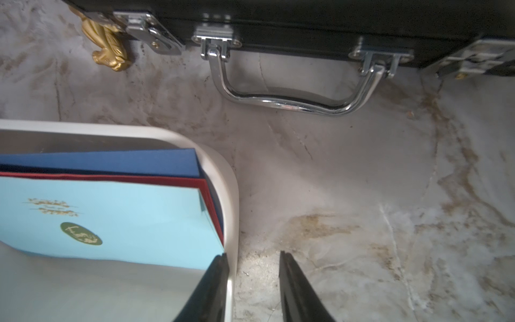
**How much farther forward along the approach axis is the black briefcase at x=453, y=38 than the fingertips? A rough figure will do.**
4 cm.

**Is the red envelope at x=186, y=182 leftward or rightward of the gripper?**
Left.

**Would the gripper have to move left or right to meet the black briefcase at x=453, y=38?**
Right.

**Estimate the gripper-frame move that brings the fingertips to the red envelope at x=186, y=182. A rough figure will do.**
3 cm to the left, 4 cm up, 1 cm forward.

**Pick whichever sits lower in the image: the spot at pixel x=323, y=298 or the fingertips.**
The spot at pixel x=323, y=298.

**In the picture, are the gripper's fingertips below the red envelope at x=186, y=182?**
Yes.

